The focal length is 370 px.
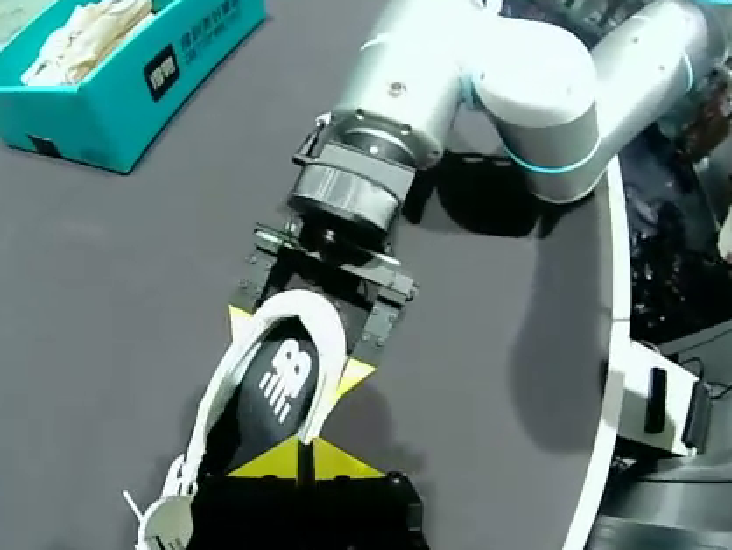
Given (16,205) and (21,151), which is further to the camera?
(21,151)

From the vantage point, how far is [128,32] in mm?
404

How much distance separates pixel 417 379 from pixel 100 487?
321mm

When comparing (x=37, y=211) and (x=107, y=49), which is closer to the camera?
(x=37, y=211)

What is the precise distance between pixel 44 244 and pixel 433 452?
47.7cm

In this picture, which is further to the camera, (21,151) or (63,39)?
(21,151)

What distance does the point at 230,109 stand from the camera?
0.411 m

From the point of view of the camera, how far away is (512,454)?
0.316m

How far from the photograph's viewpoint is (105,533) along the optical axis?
21.8 cm

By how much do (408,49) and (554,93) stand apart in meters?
0.114

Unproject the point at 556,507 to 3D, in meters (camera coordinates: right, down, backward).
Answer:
(0.213, 0.238, -0.301)

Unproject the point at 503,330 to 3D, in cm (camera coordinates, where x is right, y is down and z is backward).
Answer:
(14.2, 5.4, -36.1)

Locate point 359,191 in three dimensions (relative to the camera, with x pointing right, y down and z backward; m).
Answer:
(-0.003, -0.047, -0.208)

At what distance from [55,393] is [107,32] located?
0.500 meters

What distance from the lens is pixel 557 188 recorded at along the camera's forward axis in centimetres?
31.1

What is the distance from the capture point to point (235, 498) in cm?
7.4

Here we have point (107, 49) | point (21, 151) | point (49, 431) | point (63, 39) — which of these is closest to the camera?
point (49, 431)

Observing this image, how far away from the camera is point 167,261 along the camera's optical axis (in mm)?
329

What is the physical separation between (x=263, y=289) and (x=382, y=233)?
116 millimetres

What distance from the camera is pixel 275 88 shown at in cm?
43.5

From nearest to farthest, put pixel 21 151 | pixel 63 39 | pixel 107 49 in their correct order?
pixel 63 39
pixel 21 151
pixel 107 49

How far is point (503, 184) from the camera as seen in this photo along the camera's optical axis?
0.433 meters

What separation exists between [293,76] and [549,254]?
39.9 centimetres
